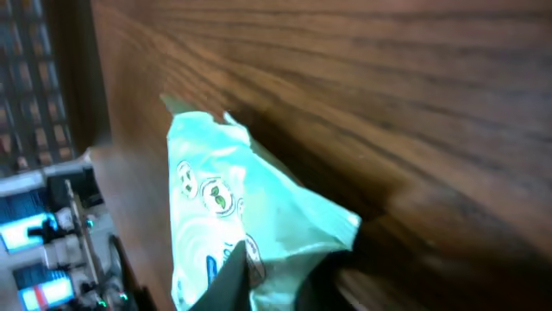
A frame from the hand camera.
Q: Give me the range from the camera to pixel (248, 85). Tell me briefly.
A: Around 109 mm.
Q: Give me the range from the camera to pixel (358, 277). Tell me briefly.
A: Close to 85 mm.
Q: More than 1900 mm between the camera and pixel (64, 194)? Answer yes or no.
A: Yes
